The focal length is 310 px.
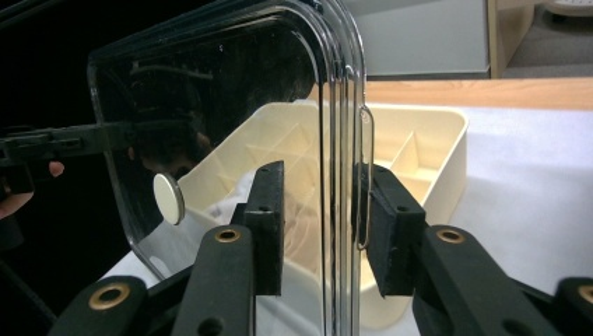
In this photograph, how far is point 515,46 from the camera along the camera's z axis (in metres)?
1.422

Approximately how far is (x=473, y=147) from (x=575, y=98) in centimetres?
13.9

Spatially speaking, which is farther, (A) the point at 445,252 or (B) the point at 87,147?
(B) the point at 87,147

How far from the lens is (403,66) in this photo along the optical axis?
1.548 m

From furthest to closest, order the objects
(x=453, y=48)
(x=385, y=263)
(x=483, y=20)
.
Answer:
(x=453, y=48), (x=483, y=20), (x=385, y=263)

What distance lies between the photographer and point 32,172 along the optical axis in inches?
10.42

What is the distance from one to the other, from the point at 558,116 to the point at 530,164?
0.078 m

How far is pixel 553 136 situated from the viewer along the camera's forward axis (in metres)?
0.303

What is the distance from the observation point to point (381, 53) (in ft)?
5.133

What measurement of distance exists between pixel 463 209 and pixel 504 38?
1378 mm

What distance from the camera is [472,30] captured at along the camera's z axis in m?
1.244

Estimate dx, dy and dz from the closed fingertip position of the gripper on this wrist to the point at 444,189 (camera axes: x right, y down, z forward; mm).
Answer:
(109, 11, 129)

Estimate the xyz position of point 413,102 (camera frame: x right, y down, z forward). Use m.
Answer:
(0.184, -0.101, 0.474)

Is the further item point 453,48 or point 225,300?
point 453,48

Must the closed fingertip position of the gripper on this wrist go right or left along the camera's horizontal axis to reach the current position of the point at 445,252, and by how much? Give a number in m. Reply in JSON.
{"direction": "right", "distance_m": 0.023}

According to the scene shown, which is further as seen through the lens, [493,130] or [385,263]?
[493,130]

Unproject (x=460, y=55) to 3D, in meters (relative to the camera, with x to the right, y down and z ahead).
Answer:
(0.735, -0.500, 1.344)

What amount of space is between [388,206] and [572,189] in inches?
10.86

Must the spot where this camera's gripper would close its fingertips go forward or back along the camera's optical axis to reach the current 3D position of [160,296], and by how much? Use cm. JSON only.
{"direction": "back", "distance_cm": 5.1}

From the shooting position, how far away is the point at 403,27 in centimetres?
140.1

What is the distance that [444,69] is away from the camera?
4.716 ft

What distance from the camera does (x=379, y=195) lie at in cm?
8.5

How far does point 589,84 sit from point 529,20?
1.533 meters

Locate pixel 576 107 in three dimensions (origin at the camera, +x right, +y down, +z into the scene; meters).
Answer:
(0.314, -0.068, 0.337)

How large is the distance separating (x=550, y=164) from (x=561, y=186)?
2.9 cm

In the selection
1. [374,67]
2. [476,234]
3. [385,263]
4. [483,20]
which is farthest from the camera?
[374,67]

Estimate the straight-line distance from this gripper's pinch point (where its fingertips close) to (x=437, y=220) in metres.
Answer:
0.175
